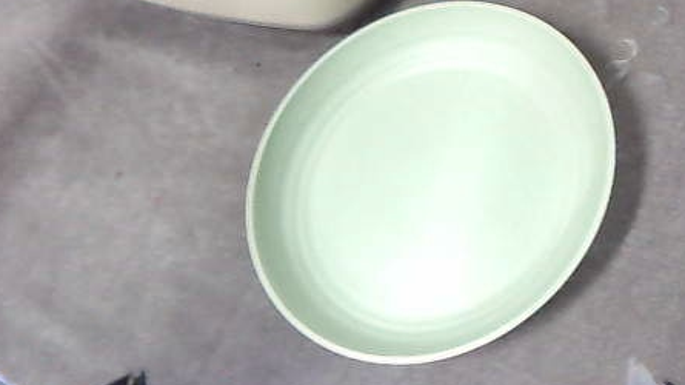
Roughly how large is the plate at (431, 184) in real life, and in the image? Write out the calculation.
Physical size ≈ 19.7 cm
Edge pixels: (265, 293), (595, 73)
Size in the image = √((595 - 265)² + (293 - 73)²) = 397 px
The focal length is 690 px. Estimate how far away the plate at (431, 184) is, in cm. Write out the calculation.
Distance = focal length × physical size / size in the image = 690 × 19.7 / 397 = 34.2 cm
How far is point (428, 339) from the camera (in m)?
0.336
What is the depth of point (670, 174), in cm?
32.7
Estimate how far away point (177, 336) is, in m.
0.408
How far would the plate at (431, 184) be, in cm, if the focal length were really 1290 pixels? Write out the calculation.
Distance = focal length × physical size / size in the image = 1290 × 19.7 / 397 = 64.0 cm
